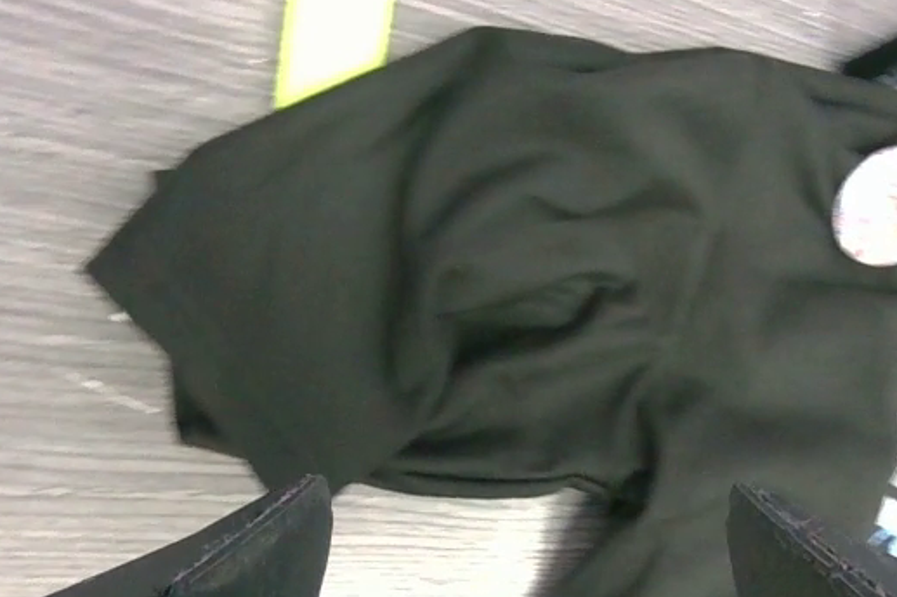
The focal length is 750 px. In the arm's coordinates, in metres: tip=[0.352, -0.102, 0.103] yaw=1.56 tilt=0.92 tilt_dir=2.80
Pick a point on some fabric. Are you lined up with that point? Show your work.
Fabric: pixel (491, 283)
Going straight down, the gripper lands at: (426, 466)
Gap right in the image ≈ 0.017 m
Gap up in the image ≈ 0.052 m
Image right, in the arm's axes = (cos(yaw), sin(yaw)) = (cos(1.56), sin(1.56)) = (0.011, 1.000)
Image up, in the arm's axes = (-sin(yaw), cos(yaw)) = (-1.000, 0.011)
Move = gap right · image right + gap up · image up = 0.017 · (0.011, 1.000) + 0.052 · (-1.000, 0.011) = (-0.052, 0.018) m
Target = tip + move = (0.352, -0.102) + (-0.052, 0.018) = (0.300, -0.084) m
Length of the move = √((-0.052)² + 0.018²) = 0.055 m
Lined up (within 0.02 m)? 0.055 ≥ 0.02, so no
